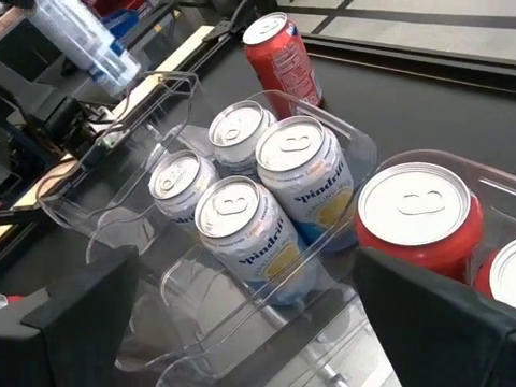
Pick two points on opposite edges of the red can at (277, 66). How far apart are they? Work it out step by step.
True size ≈ 6.2 cm
Opposite edges: (258, 76), (307, 53)
Apparent size = √((307 - 258)² + (76 - 53)²) = 54 px
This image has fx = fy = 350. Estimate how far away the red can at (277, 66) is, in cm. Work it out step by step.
Depth = focal length · true size / apparent size = 350 · 6.2 / 54 = 40.2 cm
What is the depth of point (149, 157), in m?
0.605
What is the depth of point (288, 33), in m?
0.384
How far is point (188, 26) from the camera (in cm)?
233.1
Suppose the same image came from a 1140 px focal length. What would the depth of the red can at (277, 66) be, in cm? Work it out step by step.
Depth = focal length · true size / apparent size = 1140 · 6.2 / 54 = 130.9 cm
